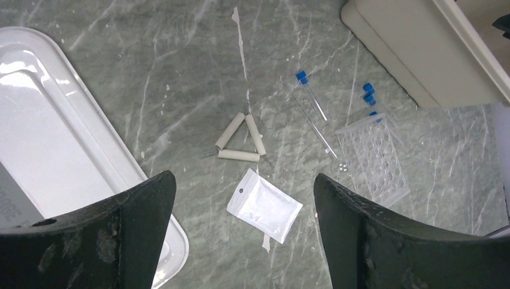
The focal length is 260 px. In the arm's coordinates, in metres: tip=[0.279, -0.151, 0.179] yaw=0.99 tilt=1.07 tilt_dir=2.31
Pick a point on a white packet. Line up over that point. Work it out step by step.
White packet: at (261, 205)
Where the gripper would land: (188, 177)
Gap right in the picture ~ 0.093 m
Gap up in the picture ~ -0.035 m
Picture right, in the arm's axes = (cos(yaw), sin(yaw)) = (cos(0.99), sin(0.99)) = (0.549, 0.836)
Picture up, in the arm's axes = (-sin(yaw), cos(yaw)) = (-0.836, 0.549)
Move = gap right * picture right + gap up * picture up = 0.093 * (0.549, 0.836) + (-0.035) * (-0.836, 0.549) = (0.080, 0.059) m
Target = tip + move = (0.279, -0.151) + (0.080, 0.059) = (0.359, -0.092) m
Distance to move = sqrt(0.080**2 + 0.059**2) = 0.099 m
Lined up before moving (within 0.02 m)? 0.099 >= 0.02, so no
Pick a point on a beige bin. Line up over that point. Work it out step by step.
Beige bin: at (432, 39)
Where the gripper would land: (188, 177)
Gap right in the picture ~ 0.296 m
Gap up in the picture ~ 0.187 m
Picture right, in the arm's axes = (cos(yaw), sin(yaw)) = (cos(0.99), sin(0.99)) = (0.549, 0.836)
Picture up, in the arm's axes = (-sin(yaw), cos(yaw)) = (-0.836, 0.549)
Move = gap right * picture right + gap up * picture up = 0.296 * (0.549, 0.836) + 0.187 * (-0.836, 0.549) = (0.006, 0.350) m
Target = tip + move = (0.279, -0.151) + (0.006, 0.350) = (0.285, 0.199) m
Distance to move = sqrt(0.006**2 + 0.350**2) = 0.350 m
Lined up before moving (within 0.02 m)? 0.350 >= 0.02, so no
